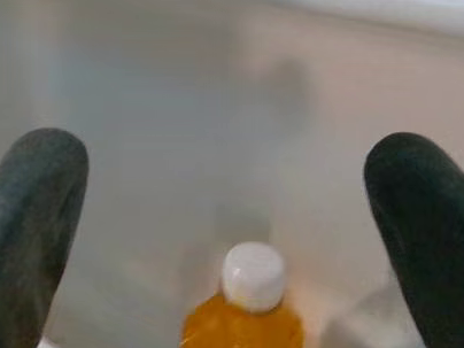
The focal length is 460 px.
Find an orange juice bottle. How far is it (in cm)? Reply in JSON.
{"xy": [242, 338], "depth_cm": 21.3}
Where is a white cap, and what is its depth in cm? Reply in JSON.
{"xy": [253, 276], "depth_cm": 21.3}
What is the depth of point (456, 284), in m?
0.071
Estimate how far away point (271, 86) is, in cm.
19.0
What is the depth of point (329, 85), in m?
0.175
